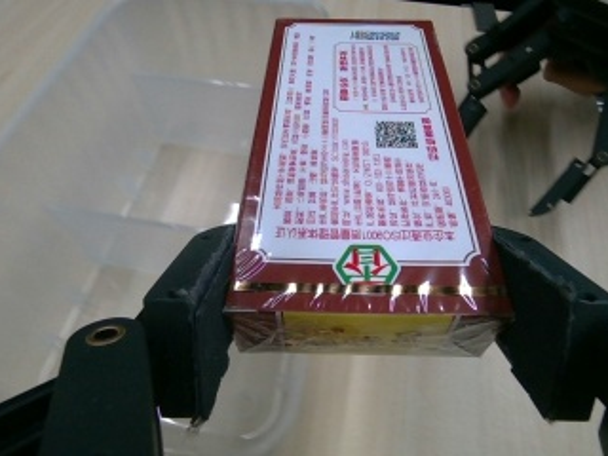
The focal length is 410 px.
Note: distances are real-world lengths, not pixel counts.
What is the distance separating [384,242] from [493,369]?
173mm

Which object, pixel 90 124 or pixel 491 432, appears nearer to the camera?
pixel 491 432

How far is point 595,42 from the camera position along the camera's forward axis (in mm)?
207

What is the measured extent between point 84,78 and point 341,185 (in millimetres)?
196

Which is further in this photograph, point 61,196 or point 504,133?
point 504,133

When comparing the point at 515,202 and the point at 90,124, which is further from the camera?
the point at 515,202

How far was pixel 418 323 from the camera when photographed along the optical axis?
74 mm

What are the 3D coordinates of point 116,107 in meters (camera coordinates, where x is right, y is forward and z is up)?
(-0.112, 0.251, 0.073)

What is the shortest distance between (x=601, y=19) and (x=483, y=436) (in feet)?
0.720

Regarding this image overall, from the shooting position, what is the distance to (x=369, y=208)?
0.083m

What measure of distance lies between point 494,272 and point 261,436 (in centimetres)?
16.3

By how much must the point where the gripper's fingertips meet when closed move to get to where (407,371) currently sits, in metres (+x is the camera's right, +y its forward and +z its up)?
(0.039, 0.101, -0.069)

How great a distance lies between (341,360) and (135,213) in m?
0.160

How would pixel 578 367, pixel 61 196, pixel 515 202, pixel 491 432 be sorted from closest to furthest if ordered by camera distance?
1. pixel 578 367
2. pixel 491 432
3. pixel 61 196
4. pixel 515 202

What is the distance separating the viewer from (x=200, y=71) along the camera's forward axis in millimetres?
292

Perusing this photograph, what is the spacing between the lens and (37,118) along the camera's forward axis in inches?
7.74

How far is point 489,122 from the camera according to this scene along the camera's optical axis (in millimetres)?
312

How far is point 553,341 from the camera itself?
63 mm

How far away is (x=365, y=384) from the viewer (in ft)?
0.689

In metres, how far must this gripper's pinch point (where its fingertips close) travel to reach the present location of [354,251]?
0.034

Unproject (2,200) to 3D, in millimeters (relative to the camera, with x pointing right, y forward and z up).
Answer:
(-131, 183, 12)

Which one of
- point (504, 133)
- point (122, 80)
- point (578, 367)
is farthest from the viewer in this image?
point (504, 133)

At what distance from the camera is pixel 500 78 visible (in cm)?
23.6

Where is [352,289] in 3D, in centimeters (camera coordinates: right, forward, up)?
(0.9, 7.4, -1.1)

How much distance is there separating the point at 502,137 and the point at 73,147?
0.285 meters

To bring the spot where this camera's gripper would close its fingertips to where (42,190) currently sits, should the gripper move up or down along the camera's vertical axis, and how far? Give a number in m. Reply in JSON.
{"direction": "up", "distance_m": 0.025}

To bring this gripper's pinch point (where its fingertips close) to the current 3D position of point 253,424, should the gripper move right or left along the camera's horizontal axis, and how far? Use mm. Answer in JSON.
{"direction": "left", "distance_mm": 40}
